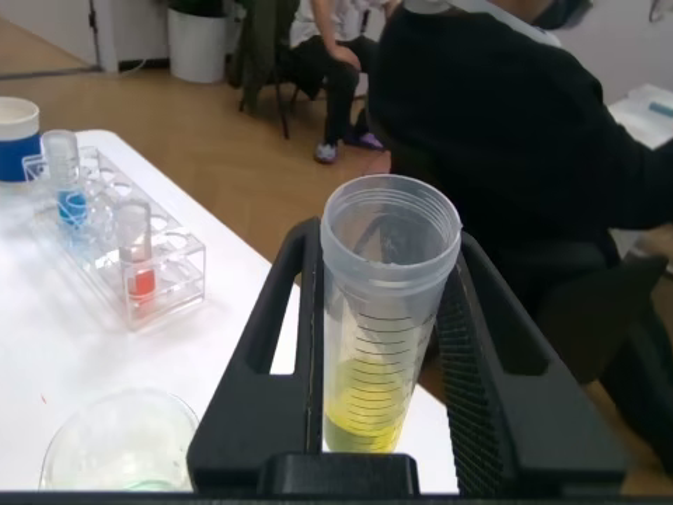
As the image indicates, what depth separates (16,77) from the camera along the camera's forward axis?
8.546ft

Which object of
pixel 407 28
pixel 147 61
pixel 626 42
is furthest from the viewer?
pixel 147 61

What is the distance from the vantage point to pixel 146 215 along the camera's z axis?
0.40 metres

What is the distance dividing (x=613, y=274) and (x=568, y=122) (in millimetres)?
325

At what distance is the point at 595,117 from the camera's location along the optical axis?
0.62 meters

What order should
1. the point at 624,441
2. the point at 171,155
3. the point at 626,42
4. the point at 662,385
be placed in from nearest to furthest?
the point at 662,385, the point at 624,441, the point at 171,155, the point at 626,42

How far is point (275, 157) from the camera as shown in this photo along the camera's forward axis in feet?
7.75

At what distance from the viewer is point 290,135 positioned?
2607 millimetres

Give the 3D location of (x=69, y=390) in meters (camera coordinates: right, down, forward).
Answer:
(-0.221, 0.114, 0.376)

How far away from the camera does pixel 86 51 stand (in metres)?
2.92

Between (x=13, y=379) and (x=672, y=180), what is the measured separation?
32.31 inches

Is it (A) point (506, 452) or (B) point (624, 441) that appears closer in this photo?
(A) point (506, 452)

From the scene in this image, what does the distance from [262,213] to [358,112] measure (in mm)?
1568

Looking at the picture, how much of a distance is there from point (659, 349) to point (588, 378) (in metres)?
0.21

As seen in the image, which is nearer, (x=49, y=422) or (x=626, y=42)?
(x=49, y=422)

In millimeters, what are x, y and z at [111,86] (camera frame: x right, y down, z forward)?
(-1343, -992, 2730)

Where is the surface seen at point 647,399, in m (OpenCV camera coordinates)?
(0.743, 0.350, 1.063)

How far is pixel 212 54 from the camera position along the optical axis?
2952 millimetres

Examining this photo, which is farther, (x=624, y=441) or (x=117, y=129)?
(x=117, y=129)

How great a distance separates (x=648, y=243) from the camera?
235.9cm

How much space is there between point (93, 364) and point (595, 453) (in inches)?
16.25

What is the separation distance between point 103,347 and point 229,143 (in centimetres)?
211.0

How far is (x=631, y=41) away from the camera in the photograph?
2.39 meters
